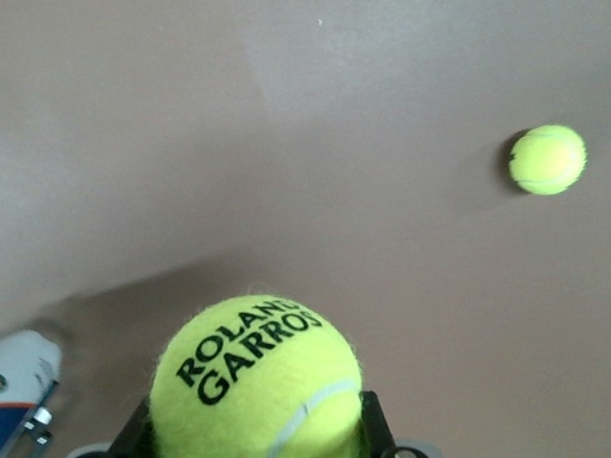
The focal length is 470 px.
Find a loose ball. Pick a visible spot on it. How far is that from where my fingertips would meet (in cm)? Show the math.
Where the fingertips would meet: pixel (260, 410), depth ≈ 16.4 cm
Loose ball: pixel (547, 158), depth ≈ 43.7 cm
Ahead = object depth − fingertip depth = 43.7 − 16.4 = 27.3 cm
Right of the fingertips ≈ 25.4 cm
Down from the fingertips ≈ -13.8 cm
Distance = √(ahead² + right² + down²) = √(27.3² + 25.4² + (-13.8)²) = 39.8 cm
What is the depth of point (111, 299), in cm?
52.8
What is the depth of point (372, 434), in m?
0.126
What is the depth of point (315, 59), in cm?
45.8
